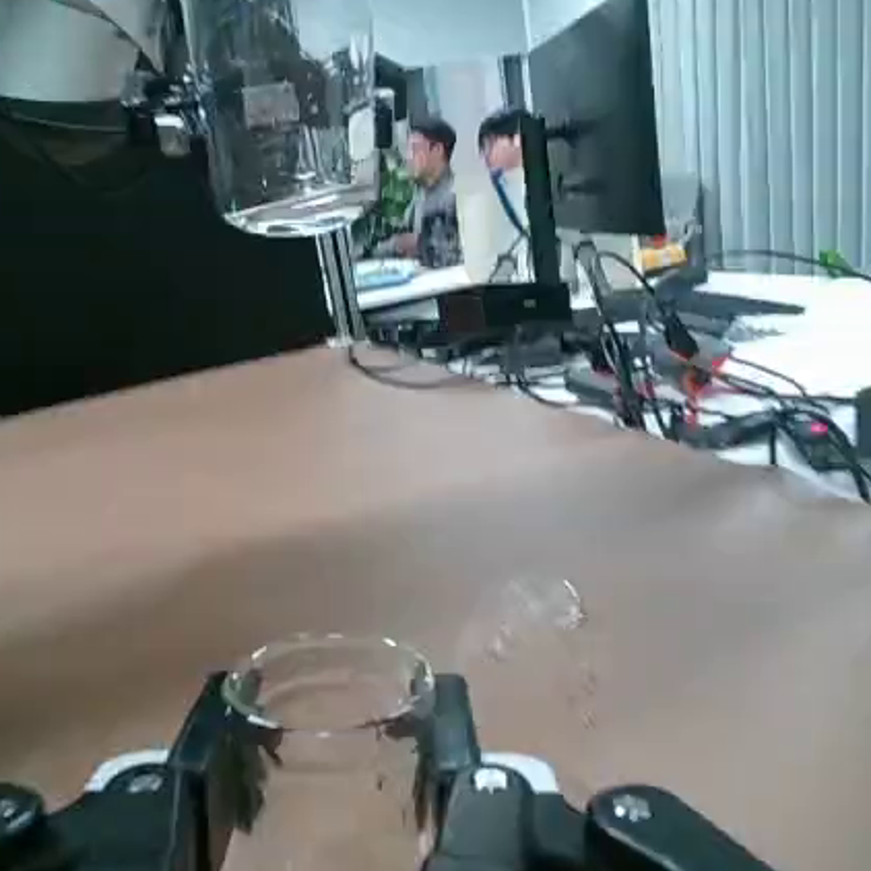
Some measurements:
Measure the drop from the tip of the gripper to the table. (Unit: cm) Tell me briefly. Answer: The tips are 14 centimetres up.
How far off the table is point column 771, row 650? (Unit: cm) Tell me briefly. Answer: It's 0 centimetres up.
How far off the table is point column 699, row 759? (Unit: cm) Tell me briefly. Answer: It's 0 centimetres up.
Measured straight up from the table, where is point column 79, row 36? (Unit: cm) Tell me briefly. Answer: It's 35 centimetres up.
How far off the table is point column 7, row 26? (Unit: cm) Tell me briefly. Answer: It's 36 centimetres up.
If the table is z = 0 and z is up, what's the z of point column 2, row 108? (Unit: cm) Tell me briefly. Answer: Its height is 32 centimetres.
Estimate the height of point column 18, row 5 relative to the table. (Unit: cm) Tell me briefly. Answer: Its height is 37 centimetres.
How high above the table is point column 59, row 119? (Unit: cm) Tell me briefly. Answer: Its height is 31 centimetres.
